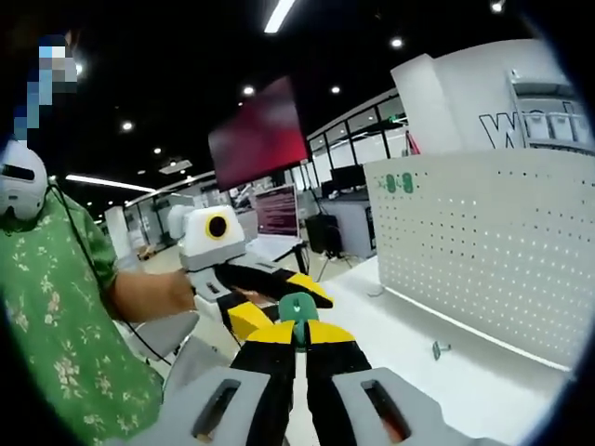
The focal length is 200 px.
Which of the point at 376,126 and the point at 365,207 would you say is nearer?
the point at 365,207

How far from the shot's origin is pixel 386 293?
20.77 inches

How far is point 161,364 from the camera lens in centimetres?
106.8

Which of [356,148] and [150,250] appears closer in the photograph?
[356,148]

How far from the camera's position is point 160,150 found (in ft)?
10.633

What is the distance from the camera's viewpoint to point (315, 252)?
9.886ft

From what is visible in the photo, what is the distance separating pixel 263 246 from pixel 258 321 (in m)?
0.781

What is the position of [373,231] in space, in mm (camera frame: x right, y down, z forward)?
(882, 23, 2289)

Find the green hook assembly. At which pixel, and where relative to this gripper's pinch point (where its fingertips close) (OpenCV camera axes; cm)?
(297, 311), offset (-1.3, -0.3, -0.9)

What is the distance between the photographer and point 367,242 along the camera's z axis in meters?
2.318

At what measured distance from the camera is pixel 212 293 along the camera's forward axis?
0.523ft

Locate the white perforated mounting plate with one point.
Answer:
(483, 251)

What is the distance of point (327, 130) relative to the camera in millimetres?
4877

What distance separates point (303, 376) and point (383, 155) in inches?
162.03

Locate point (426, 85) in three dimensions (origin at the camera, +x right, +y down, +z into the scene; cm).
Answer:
(160.0, -185.4, 159.5)

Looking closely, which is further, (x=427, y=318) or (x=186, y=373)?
(x=427, y=318)

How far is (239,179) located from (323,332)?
866 millimetres

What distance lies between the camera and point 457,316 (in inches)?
12.01

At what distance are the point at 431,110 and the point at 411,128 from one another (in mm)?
456
